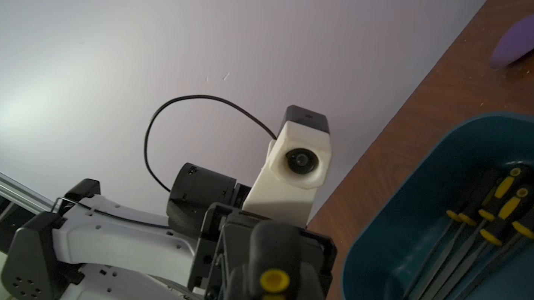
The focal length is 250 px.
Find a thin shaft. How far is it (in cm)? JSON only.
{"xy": [423, 264], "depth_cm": 29.1}
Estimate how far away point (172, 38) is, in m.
0.547
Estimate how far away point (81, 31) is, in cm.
54.5
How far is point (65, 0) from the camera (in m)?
0.527
